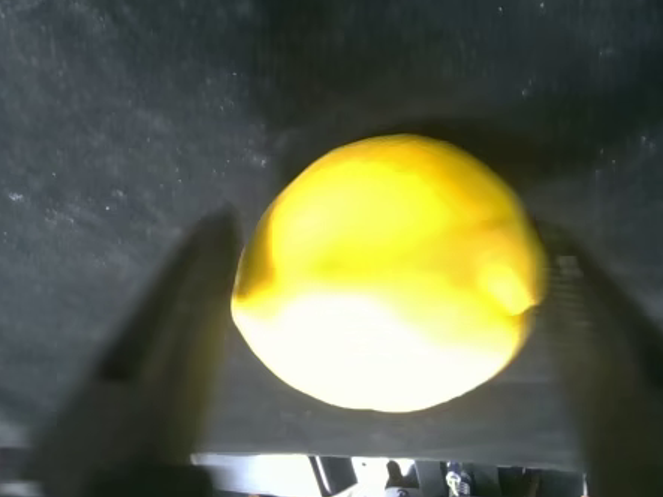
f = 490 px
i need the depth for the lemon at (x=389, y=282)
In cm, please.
9 centimeters

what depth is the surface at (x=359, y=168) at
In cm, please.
10 centimeters

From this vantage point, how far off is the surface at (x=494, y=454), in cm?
29 centimeters

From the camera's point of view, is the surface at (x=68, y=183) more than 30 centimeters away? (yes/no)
no

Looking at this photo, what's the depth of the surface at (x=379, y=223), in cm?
10 centimeters

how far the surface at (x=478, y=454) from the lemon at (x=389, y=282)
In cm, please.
25 centimeters

